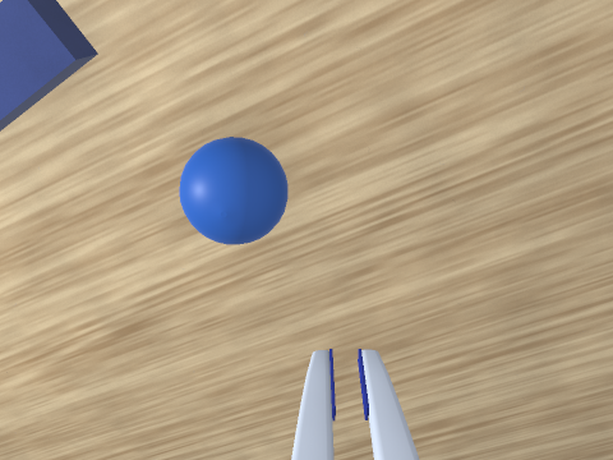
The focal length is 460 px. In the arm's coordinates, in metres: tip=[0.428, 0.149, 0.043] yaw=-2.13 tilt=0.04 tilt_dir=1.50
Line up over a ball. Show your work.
Ball: at (234, 191)
Where the gripper would land: (340, 216)
Offset right in the image ≈ -0.051 m
Offset up in the image ≈ 0.039 m
Image right, in the arm's axes = (cos(yaw), sin(yaw)) = (cos(-2.13), sin(-2.13)) = (-0.531, -0.848)
Image up, in the arm's axes = (-sin(yaw), cos(yaw)) = (0.848, -0.531)
Move = offset right * image right + offset up * image up = -0.051 * (-0.531, -0.848) + 0.039 * (0.848, -0.531) = (0.060, 0.023) m
Target = tip + move = (0.428, 0.149) + (0.060, 0.023) = (0.488, 0.172) m
Distance to move = sqrt(0.060^2 + 0.023^2) = 0.064 m
Lined up before moving (within 0.02 m)? 0.064 >= 0.02, so no
